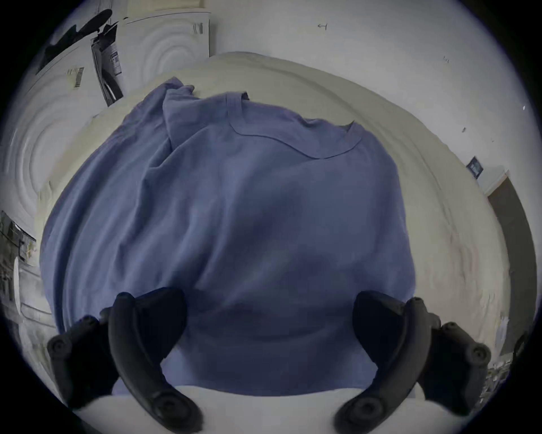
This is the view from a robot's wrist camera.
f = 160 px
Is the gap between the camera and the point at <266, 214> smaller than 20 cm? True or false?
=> true
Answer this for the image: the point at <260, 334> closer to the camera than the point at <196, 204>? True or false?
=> true
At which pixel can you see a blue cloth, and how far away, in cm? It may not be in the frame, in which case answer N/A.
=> <263, 235>, 13.5 cm
